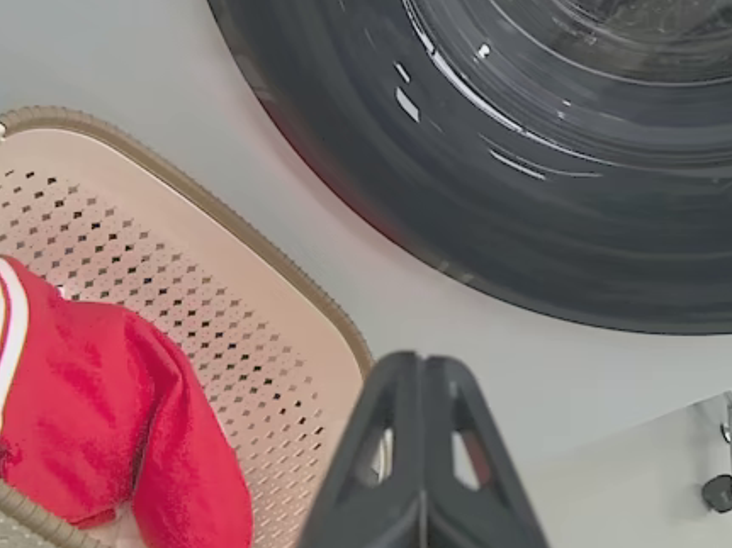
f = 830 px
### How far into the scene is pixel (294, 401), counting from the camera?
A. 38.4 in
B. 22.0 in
B

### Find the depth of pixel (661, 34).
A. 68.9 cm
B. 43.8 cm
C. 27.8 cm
B

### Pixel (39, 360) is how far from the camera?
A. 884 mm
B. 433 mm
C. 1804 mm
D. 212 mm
B

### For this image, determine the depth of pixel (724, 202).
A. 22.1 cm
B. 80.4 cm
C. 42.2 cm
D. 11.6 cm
C

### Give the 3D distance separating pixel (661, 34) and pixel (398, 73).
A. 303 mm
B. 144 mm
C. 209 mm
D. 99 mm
B

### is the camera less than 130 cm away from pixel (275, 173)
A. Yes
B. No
A

